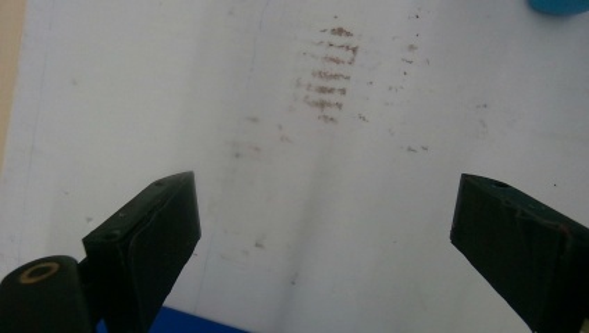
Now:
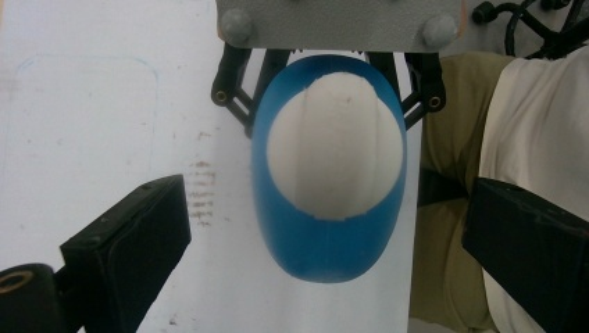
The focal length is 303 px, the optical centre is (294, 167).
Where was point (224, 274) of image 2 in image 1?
[343, 193]
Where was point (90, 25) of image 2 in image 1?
out of view
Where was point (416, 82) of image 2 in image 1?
moved
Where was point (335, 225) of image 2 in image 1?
moved
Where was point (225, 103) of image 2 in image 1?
moved
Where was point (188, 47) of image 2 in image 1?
out of view
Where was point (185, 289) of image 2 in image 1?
[285, 204]
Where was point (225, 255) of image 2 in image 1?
[350, 169]
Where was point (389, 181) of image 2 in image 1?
moved
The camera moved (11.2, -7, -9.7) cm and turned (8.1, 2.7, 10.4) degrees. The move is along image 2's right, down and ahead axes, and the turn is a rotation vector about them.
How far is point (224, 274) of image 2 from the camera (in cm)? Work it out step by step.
Match in image 1: (343, 193)
Lens distortion: small
Without the rotation = (343, 193) rotated by (-8.1, -2.7, -10.4) degrees = (337, 228)
Shift in x = 337 - 224 = 113 px
Pixels from centre = 337 - 294 = 43 px
Depth = (focal length × move right - pixels from centre × move ahead) / shift = (303 × 11.2 - 43 × (-9.7)) / 113 = (3393.6 - (-417.1)) / 113 = 3810.7 / 113 = 33.7 cm
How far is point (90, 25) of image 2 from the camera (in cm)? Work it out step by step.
Match in image 1: out of view, so can't triangulate
Estimated depth ≈ 35.4 cm
